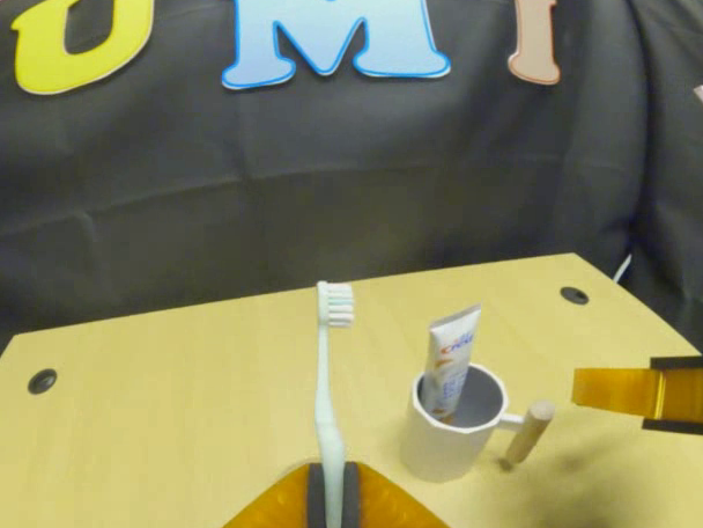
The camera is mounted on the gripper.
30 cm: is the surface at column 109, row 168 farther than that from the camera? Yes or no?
yes
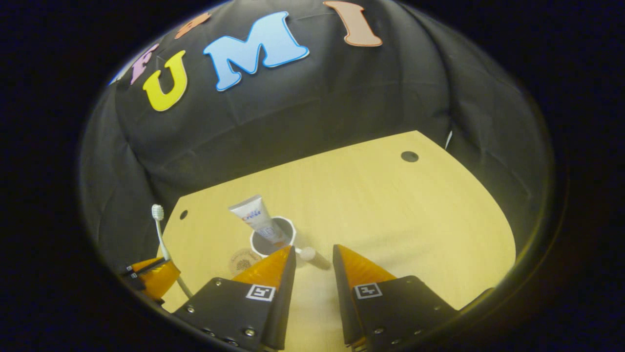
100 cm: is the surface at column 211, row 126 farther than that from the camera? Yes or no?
no
